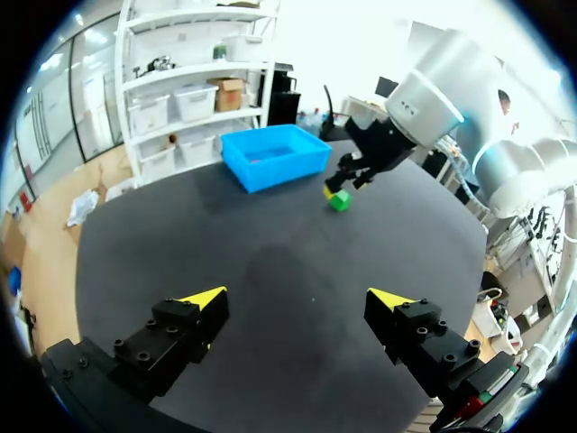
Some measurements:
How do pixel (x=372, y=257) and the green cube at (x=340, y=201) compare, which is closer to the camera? pixel (x=372, y=257)
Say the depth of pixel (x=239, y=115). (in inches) 51
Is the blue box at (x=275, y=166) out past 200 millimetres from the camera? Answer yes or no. yes
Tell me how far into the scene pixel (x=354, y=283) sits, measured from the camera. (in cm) 28
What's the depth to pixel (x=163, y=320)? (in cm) 6
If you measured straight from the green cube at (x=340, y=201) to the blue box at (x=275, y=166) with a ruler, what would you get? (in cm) 15
